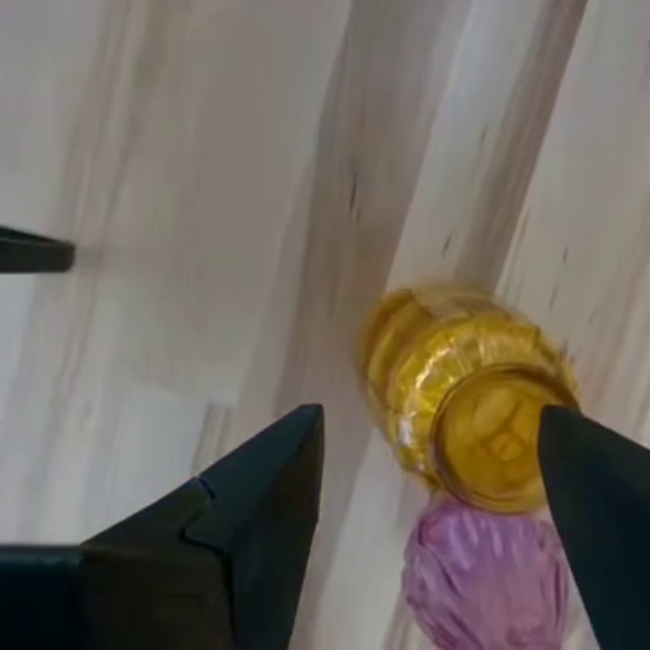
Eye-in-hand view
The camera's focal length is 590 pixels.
If you were moving the pink vase seen at (484, 571) instead, would you move it right or left, as the camera sees it, to put it dead centre? Answer in JSON.

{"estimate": "left"}

If something struck the pink vase seen at (484, 571) on its left as seen in the photo, would the pink vase seen at (484, 571) move toward the edge or the middle of the frame? Answer in JSON.

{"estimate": "the edge"}

